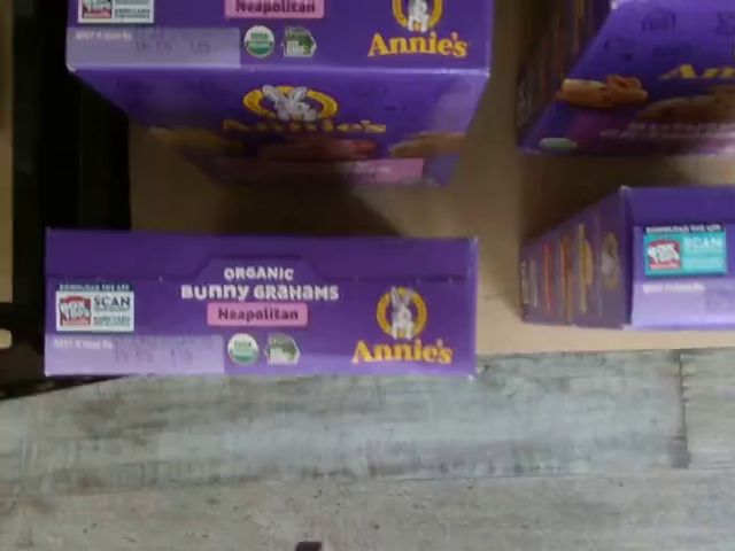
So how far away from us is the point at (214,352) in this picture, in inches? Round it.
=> Roughly 9 inches from the viewpoint.
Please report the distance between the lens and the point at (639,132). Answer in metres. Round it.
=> Roughly 0.36 metres from the viewpoint.
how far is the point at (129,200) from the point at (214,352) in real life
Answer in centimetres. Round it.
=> About 24 centimetres.
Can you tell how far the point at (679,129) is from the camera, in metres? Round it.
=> Its depth is about 0.35 metres.
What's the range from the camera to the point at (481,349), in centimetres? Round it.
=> The point at (481,349) sits about 42 centimetres away.
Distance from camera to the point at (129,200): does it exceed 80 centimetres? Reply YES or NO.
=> NO
